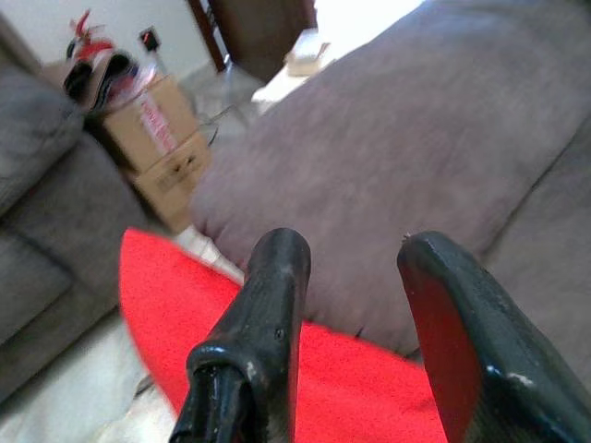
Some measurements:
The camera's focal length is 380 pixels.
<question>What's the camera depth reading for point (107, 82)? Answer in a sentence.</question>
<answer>The range from the camera to point (107, 82) is 84.4 centimetres.</answer>
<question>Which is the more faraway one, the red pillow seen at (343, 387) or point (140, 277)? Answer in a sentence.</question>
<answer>Of the red pillow seen at (343, 387) and point (140, 277), the more remote from the camera is point (140, 277).</answer>
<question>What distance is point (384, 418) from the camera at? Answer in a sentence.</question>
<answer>Point (384, 418) has a depth from the camera of 21.3 centimetres.</answer>
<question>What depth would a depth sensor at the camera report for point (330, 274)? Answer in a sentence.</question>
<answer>Judging by eye, point (330, 274) is 28.3 centimetres from the camera.</answer>
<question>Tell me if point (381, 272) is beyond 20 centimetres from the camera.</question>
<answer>yep</answer>
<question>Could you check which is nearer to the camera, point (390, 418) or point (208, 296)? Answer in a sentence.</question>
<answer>Measured from the camera, the closer of point (390, 418) and point (208, 296) is point (390, 418).</answer>
